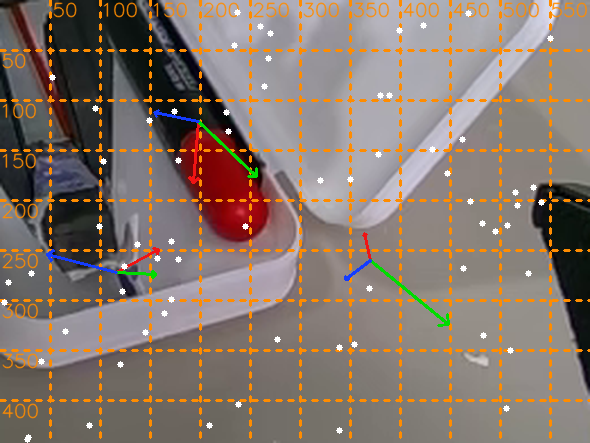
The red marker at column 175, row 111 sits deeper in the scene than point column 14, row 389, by 5.8 centimetres.
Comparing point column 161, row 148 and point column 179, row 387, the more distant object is point column 161, row 148.
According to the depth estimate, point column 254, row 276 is 22.6 centimetres from the camera.
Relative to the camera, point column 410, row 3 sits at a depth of 23.4 centimetres.
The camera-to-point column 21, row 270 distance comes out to 23.4 centimetres.
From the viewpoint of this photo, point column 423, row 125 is 22.9 centimetres away.
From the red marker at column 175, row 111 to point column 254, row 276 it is 6.8 centimetres.
